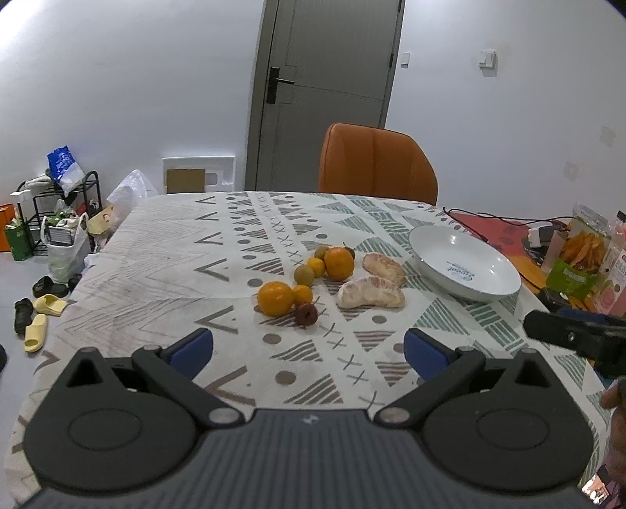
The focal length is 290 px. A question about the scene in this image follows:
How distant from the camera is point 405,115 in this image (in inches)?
61.87

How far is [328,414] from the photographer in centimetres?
6.0

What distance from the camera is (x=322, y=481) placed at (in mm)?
41

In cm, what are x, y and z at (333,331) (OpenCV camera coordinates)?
(2.4, 7.3, 30.0)

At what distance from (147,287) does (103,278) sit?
0.072 metres

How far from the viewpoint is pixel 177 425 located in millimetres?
51

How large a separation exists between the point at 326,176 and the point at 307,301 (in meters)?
0.575

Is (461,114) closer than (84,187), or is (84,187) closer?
(461,114)

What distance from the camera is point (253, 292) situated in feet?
1.104

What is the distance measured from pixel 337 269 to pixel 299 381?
0.543ft

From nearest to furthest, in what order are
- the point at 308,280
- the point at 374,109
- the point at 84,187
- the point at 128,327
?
the point at 128,327, the point at 308,280, the point at 84,187, the point at 374,109

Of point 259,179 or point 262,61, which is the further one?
point 259,179

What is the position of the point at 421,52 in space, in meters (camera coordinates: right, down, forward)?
(0.658, -1.233, 1.300)

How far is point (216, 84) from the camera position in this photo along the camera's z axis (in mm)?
1412

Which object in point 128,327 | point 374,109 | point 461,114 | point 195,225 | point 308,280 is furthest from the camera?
point 374,109

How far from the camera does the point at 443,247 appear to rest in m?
0.489

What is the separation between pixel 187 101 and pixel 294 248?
1.523 metres

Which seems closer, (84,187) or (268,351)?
(268,351)

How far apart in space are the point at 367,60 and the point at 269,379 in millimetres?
1946

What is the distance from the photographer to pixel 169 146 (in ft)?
5.007

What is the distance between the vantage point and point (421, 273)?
0.415 m

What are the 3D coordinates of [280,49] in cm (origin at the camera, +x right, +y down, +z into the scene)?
(-17.5, -125.5, 138.2)

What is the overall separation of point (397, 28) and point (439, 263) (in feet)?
6.155
